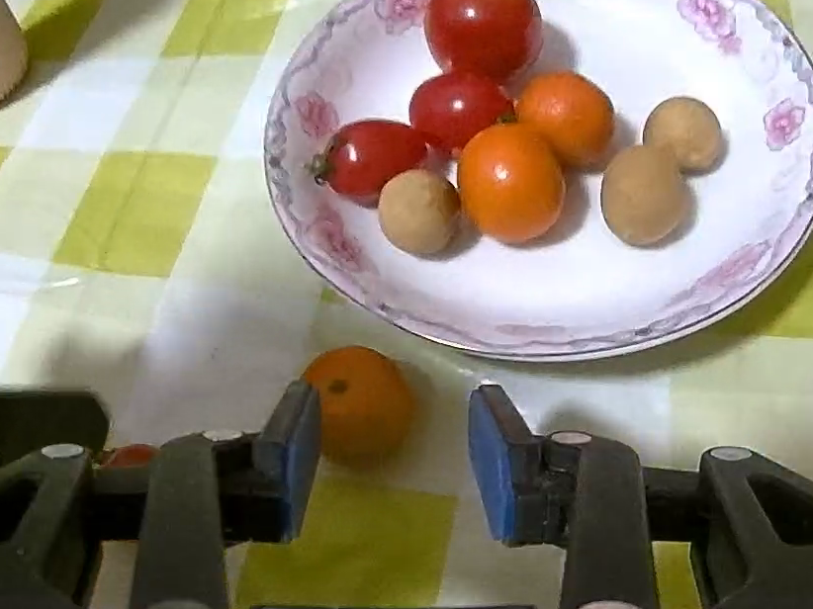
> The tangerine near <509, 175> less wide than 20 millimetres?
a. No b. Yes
a. No
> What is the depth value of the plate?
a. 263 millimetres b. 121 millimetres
a. 263 millimetres
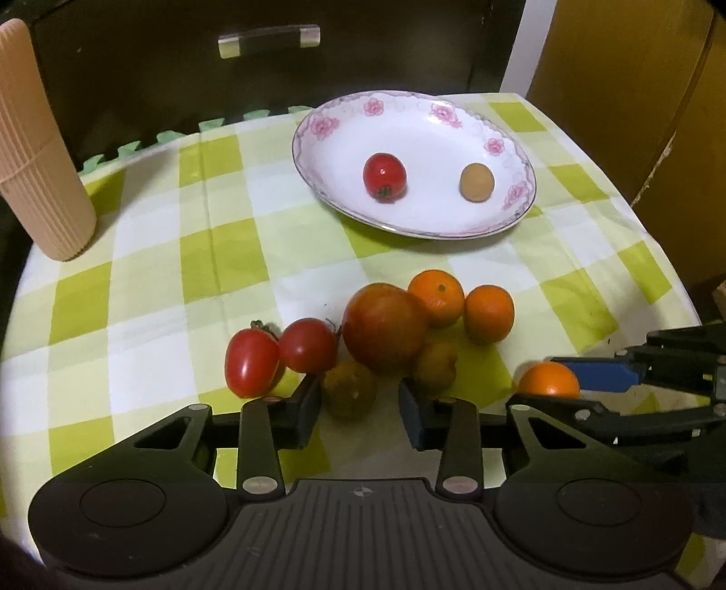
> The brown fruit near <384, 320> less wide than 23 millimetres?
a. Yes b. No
b. No
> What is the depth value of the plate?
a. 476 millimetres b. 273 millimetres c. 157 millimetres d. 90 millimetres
b. 273 millimetres
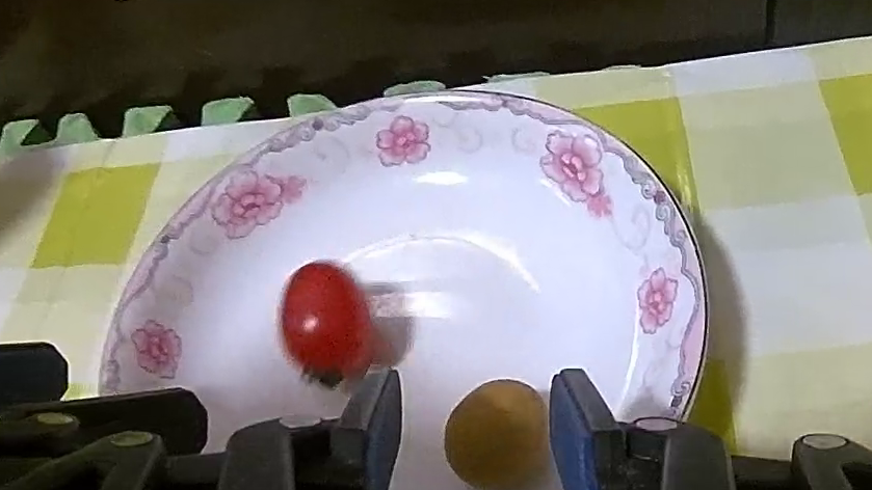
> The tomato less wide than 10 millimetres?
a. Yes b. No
b. No
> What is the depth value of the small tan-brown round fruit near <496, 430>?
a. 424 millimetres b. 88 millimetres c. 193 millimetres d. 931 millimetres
c. 193 millimetres
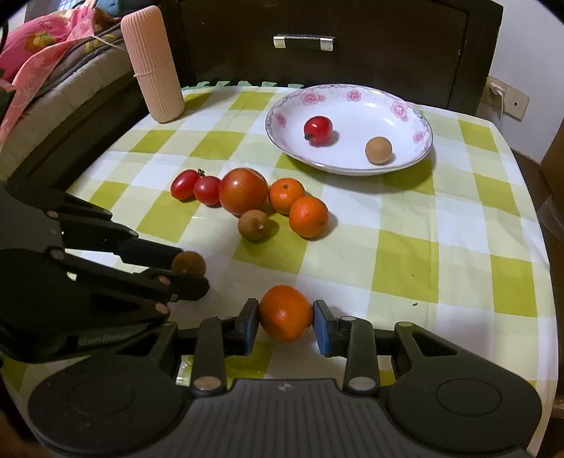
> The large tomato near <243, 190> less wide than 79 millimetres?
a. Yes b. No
a. Yes
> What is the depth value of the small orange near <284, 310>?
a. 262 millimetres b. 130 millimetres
b. 130 millimetres
